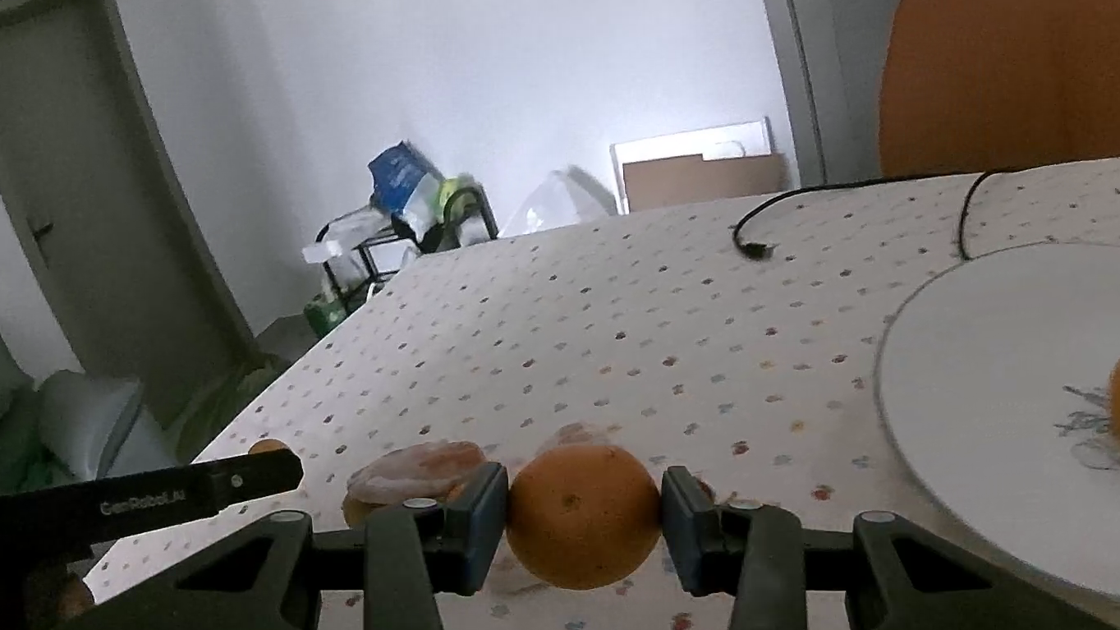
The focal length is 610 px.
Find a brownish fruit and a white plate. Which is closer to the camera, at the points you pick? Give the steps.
Brownish fruit: pixel (585, 504), depth ≈ 12.0 cm
White plate: pixel (996, 363), depth ≈ 21.9 cm
Compare the depths: 12.0 < 21.9
Closer: brownish fruit
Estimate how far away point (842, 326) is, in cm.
29.9
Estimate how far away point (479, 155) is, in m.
1.88
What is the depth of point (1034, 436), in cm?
19.0
